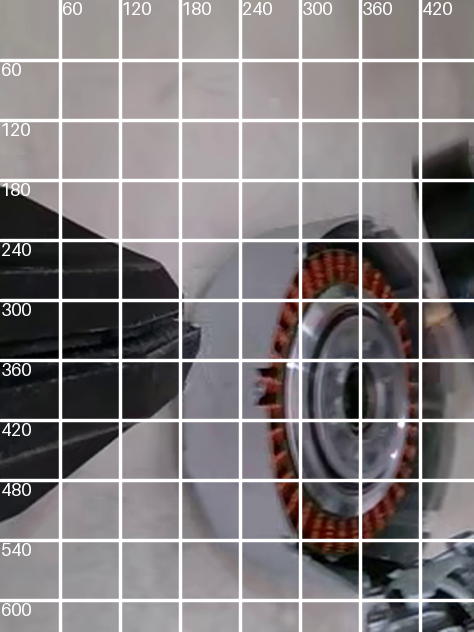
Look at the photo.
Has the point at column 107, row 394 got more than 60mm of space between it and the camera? yes
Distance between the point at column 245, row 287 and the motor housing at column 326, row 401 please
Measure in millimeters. approximately 35mm
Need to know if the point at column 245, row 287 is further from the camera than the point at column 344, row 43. no
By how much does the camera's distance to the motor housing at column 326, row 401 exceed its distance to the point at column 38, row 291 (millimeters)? approximately 112mm
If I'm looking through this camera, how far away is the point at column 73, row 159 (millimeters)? approximately 154mm
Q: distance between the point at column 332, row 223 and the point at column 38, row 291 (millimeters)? approximately 116mm
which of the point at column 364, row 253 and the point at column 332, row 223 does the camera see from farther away the point at column 364, row 253
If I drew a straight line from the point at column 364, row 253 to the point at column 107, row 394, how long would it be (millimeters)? approximately 137mm
